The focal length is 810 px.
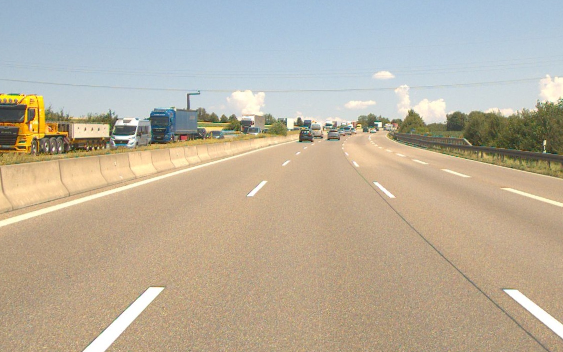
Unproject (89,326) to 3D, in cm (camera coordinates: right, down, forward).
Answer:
(-153, 115, 665)

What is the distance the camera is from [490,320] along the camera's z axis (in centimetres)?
682

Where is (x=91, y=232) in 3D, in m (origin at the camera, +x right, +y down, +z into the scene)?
(-2.92, 0.83, 12.74)

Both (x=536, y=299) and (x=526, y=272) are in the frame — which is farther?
(x=526, y=272)

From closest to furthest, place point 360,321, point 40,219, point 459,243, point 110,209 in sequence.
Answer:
point 360,321 < point 459,243 < point 40,219 < point 110,209

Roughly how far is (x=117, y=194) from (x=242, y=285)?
12.7 meters

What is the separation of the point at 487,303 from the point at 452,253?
3182mm

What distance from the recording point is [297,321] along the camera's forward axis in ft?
22.2

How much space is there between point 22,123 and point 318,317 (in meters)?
47.9

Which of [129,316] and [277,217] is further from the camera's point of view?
[277,217]

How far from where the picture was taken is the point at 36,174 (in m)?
17.5

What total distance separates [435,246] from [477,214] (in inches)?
197

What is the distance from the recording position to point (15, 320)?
22.4 ft

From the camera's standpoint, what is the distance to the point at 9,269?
934 cm

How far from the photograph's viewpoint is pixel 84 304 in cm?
754

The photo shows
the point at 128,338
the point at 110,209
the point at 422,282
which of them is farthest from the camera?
the point at 110,209

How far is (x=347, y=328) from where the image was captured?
21.4ft

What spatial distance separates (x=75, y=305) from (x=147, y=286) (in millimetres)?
1034

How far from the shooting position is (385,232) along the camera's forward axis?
12.9 meters

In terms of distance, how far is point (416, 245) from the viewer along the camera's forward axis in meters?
11.2

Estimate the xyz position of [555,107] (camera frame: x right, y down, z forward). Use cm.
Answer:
(1740, -411, 5013)

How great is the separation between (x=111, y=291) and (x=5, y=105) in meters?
47.1

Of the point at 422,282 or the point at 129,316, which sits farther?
the point at 422,282
